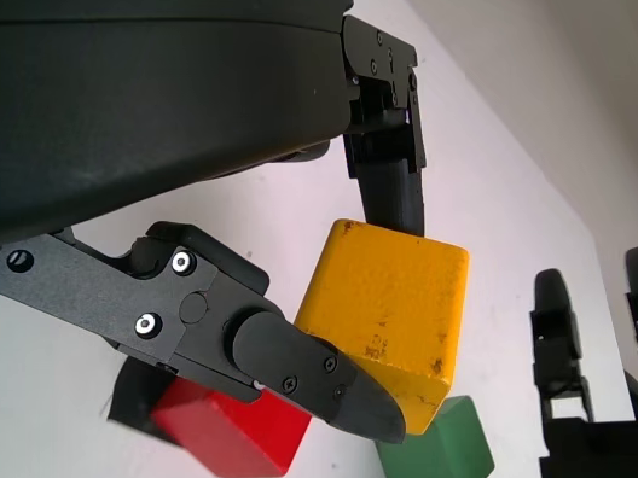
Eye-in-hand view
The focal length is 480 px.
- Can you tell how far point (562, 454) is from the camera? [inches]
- roughly 8.7 in
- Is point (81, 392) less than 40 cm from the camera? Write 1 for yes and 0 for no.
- 1
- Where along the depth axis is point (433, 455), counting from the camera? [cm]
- roughly 25.7 cm
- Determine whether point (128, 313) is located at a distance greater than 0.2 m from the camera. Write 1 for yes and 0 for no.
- 0
